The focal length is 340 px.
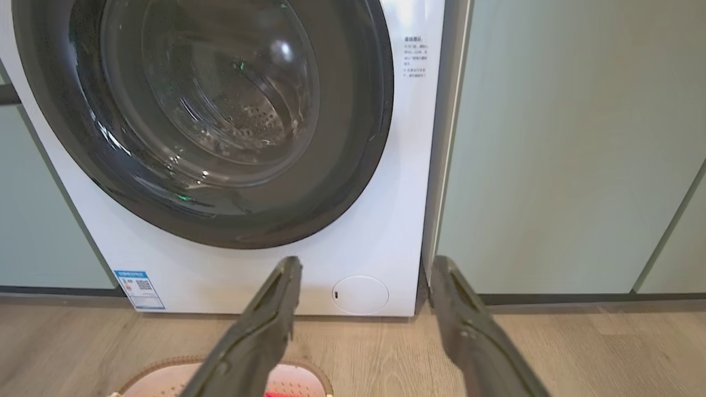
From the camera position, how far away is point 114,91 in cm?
47.9

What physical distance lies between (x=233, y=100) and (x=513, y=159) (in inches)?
17.18

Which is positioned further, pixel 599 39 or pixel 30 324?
pixel 30 324

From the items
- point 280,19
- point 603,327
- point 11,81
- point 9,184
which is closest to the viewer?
point 280,19

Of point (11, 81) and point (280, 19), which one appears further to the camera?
point (11, 81)

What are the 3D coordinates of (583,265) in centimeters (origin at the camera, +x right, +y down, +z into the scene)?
(45.0, 13.0, 62.9)

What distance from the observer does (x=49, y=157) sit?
0.53 meters

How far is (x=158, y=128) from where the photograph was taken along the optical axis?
1.691ft

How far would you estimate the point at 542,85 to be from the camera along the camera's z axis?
47.0 cm

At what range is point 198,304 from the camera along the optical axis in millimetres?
697

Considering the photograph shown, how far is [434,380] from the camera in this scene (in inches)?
23.22

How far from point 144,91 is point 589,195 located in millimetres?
725

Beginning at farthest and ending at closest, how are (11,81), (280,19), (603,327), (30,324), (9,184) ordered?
(30,324) > (603,327) > (9,184) > (11,81) > (280,19)

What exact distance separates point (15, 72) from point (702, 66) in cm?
99.1

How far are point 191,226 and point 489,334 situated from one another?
1.835ft

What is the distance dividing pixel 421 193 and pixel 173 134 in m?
0.40

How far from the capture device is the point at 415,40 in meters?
0.43

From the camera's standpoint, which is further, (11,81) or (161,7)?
(11,81)

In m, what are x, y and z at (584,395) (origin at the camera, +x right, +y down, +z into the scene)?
(0.406, 0.347, 0.549)

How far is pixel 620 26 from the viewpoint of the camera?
17.05 inches

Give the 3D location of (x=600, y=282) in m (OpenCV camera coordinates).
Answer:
(0.505, 0.172, 0.653)

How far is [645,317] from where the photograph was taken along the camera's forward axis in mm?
692

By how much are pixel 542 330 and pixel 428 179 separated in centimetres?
44.1
